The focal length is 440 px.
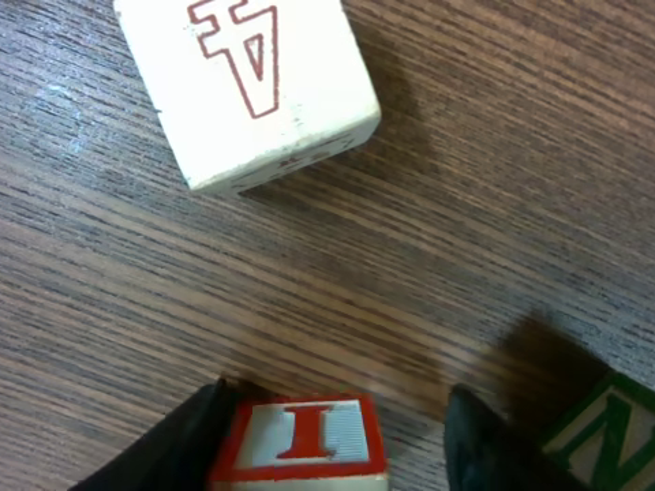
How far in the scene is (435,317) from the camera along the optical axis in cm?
9.8

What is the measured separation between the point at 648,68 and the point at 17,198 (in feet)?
0.454

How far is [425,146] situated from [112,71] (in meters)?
0.067

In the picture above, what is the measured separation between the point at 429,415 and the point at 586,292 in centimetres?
4.5

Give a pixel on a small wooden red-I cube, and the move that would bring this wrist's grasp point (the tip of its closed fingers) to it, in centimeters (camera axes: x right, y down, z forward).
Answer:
(300, 439), offset (-0.7, 0.2, -1.2)

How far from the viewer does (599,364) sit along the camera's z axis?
0.099 m

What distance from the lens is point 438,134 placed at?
0.094m

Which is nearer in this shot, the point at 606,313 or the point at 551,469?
the point at 551,469

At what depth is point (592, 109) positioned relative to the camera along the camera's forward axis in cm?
9.4

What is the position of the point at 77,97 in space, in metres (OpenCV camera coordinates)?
(-0.052, -0.031, 0.092)

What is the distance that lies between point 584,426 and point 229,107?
3.70 inches

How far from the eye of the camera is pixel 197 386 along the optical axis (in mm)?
99

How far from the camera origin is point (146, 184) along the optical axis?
0.094m

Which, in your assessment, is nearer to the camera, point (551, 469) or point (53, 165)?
point (551, 469)

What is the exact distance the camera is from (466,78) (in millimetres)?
93

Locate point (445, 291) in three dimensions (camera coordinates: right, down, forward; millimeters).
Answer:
(26, 10, 98)

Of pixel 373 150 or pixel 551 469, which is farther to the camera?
pixel 373 150

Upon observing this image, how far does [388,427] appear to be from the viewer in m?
0.100
